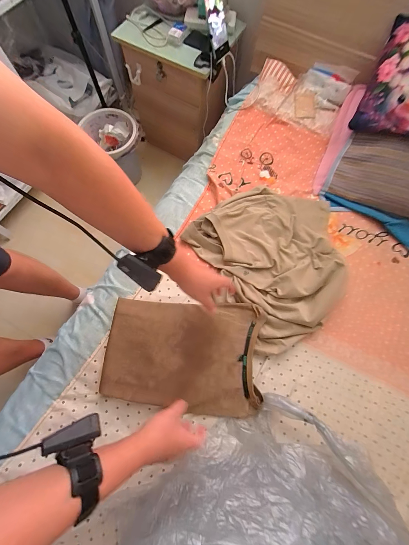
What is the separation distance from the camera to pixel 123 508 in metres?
0.481

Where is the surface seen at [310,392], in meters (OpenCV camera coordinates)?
(0.256, 0.290, 0.575)

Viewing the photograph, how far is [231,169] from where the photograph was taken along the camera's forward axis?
767 millimetres

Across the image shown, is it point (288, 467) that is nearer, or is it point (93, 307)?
point (288, 467)

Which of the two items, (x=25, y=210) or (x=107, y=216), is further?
(x=25, y=210)

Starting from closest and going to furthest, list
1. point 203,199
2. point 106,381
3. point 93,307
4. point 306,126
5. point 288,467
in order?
point 288,467 < point 106,381 < point 93,307 < point 203,199 < point 306,126

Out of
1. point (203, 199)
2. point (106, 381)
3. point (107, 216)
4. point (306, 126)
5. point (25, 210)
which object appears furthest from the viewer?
point (25, 210)

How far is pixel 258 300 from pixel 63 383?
0.518 metres

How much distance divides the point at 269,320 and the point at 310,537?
0.373 metres

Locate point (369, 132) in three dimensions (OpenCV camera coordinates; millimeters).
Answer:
(493, -418, 709)

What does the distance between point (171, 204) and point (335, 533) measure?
780 mm

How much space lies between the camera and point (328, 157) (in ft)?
2.523

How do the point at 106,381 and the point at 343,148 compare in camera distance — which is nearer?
the point at 106,381

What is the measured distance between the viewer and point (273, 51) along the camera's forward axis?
95.7 centimetres

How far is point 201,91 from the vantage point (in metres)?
0.908

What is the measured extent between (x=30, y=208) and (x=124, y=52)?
0.780 m

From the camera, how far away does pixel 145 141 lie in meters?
1.343

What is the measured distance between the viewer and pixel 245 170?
2.521ft

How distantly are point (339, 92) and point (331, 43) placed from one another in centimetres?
23.0

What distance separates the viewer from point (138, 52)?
3.010 feet

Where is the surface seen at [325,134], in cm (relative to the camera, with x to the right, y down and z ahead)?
(41.6, -47.5, 81.5)

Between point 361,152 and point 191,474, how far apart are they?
3.123 ft

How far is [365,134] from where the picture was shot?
0.715 metres
